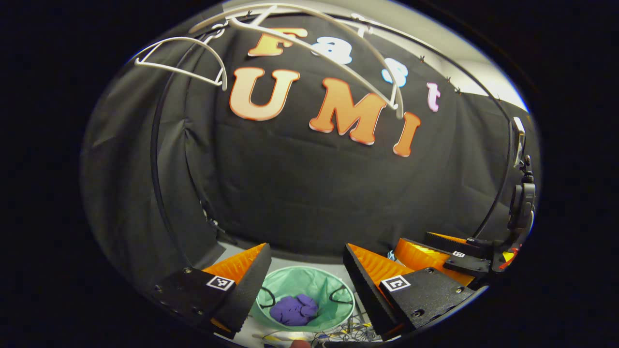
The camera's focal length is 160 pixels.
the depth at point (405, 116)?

It's 66.1 centimetres away.

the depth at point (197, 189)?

It's 73.5 centimetres away.

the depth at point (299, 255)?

It's 101.4 centimetres away.

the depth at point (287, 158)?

It's 74.2 centimetres away.

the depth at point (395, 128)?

It's 69.4 centimetres away.

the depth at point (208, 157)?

It's 71.6 centimetres away.

